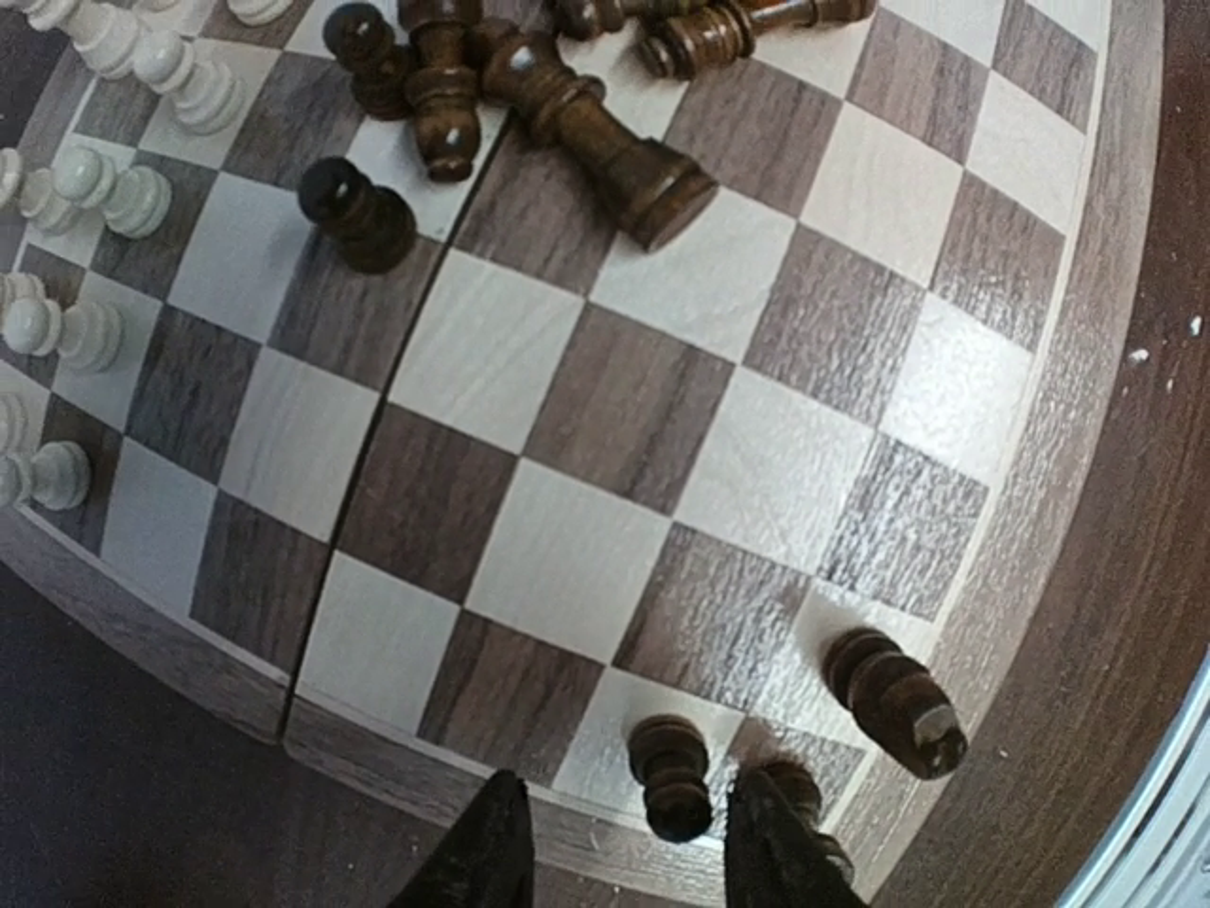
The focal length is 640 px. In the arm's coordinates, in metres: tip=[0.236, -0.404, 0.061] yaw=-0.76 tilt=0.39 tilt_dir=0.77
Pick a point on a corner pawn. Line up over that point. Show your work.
Corner pawn: at (82, 331)
Going straight down, the gripper lands at: (627, 756)
Error right in the image ≈ -0.115 m
Error up in the image ≈ 0.082 m
Image right, in the arm's axes = (cos(yaw), sin(yaw)) = (cos(-0.76), sin(-0.76)) = (0.725, -0.689)
Image up, in the arm's axes = (-sin(yaw), cos(yaw)) = (0.689, 0.725)
Move = error right × image right + error up × image up = -0.115 × (0.725, -0.689) + 0.082 × (0.689, 0.725) = (-0.027, 0.139) m
Goal = tip + move = (0.236, -0.404) + (-0.027, 0.139) = (0.209, -0.265) m
Distance to move = √((-0.027)² + 0.139²) = 0.142 m
Lined up before the move (within 0.02 m)? 0.142 ≥ 0.02, so no
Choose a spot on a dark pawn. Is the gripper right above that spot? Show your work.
Dark pawn: at (363, 216)
Going straight down, the gripper lands at: (627, 756)
Error right in the image ≈ -0.043 m
Error up in the image ≈ 0.094 m
Image right, in the arm's axes = (cos(yaw), sin(yaw)) = (cos(-0.76), sin(-0.76)) = (0.725, -0.689)
Image up, in the arm's axes = (-sin(yaw), cos(yaw)) = (0.689, 0.725)
Move = error right × image right + error up × image up = -0.043 × (0.725, -0.689) + 0.094 × (0.689, 0.725) = (0.034, 0.098) m
Goal = tip + move = (0.236, -0.404) + (0.034, 0.098) = (0.270, -0.306) m
Distance to move = √(0.034² + 0.098²) = 0.104 m
Lined up (within 0.02 m)? 0.104 ≥ 0.02, so no
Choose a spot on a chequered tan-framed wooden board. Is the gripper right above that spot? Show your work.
Chequered tan-framed wooden board: at (577, 481)
Going straight down, the gripper lands at: (627, 756)
Error right in the image ≈ -0.009 m
Error up in the image ≈ 0.051 m
Image right, in the arm's axes = (cos(yaw), sin(yaw)) = (cos(-0.76), sin(-0.76)) = (0.725, -0.689)
Image up, in the arm's axes = (-sin(yaw), cos(yaw)) = (0.689, 0.725)
Move = error right × image right + error up × image up = -0.009 × (0.725, -0.689) + 0.051 × (0.689, 0.725) = (0.029, 0.043) m
Goal = tip + move = (0.236, -0.404) + (0.029, 0.043) = (0.265, -0.361) m
Distance to move = √(0.029² + 0.043²) = 0.052 m
Lined up (within 0.02 m)? 0.052 ≥ 0.02, so no
